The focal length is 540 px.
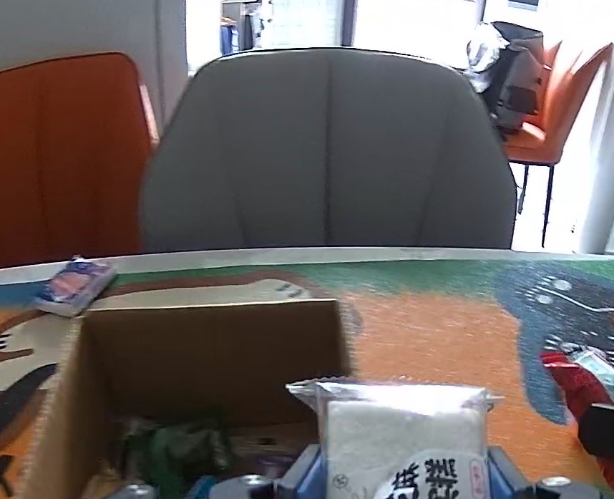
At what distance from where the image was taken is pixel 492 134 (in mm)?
658

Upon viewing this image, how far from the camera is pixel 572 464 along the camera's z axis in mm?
307

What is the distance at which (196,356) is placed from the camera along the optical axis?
0.308 m

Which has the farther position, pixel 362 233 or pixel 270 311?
pixel 362 233

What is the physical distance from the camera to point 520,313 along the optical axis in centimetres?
45.4

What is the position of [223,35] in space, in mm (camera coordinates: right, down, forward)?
(-261, -625, 1469)

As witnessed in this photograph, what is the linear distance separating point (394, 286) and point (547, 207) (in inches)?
65.95

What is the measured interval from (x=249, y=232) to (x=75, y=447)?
18.30 inches

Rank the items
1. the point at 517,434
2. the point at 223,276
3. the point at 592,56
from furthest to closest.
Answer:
the point at 592,56
the point at 223,276
the point at 517,434

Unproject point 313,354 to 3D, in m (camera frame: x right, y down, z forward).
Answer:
(0.004, 0.061, 0.309)

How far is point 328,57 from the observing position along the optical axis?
27.65 inches

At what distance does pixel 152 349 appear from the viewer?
0.304m

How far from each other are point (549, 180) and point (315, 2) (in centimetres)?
180.1

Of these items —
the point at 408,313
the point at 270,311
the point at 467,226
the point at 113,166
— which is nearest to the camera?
the point at 270,311

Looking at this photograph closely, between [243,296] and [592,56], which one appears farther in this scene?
[592,56]

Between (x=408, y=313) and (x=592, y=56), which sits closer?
(x=408, y=313)

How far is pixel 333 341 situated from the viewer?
30.5 centimetres

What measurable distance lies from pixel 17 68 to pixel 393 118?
65.3 centimetres

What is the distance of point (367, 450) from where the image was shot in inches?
5.55

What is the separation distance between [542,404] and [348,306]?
0.186 m

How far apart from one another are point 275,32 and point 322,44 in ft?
0.935

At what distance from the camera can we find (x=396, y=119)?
2.254ft

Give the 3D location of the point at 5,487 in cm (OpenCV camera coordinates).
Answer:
(-21.5, 14.7, 29.8)
